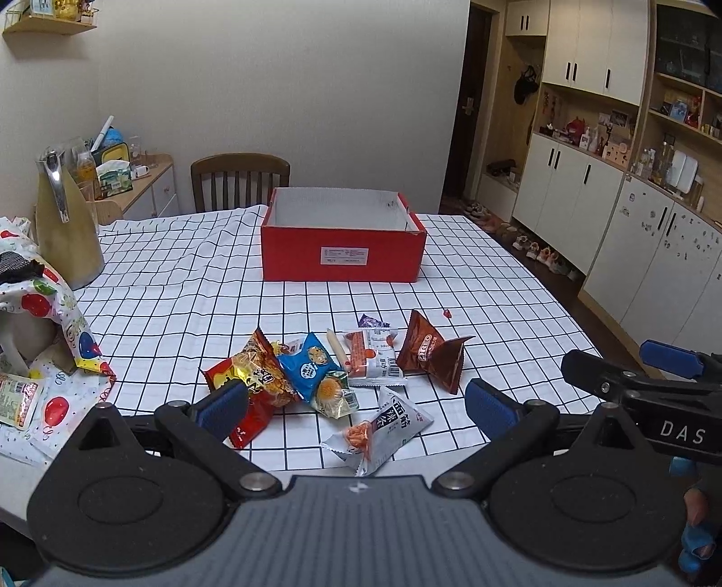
[request] If you stood behind the lens, would the gold-coloured jug be on your right compared to the blue cookie pack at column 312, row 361?
1) yes 2) no
[reply] 2
[request] If the image were mirrored left-to-right, which side would the blue cookie pack be on relative to the gold-coloured jug, right or left?
1) right 2) left
[reply] 2
[request] If the photo is cropped starting at the upper edge, would the blue cookie pack be removed before the gold-coloured jug?
1) yes 2) no
[reply] 2
[request] With y growing downward, would a filter keeping objects whose y is greater than the y of the gold-coloured jug keep the blue cookie pack?
1) no 2) yes
[reply] 2
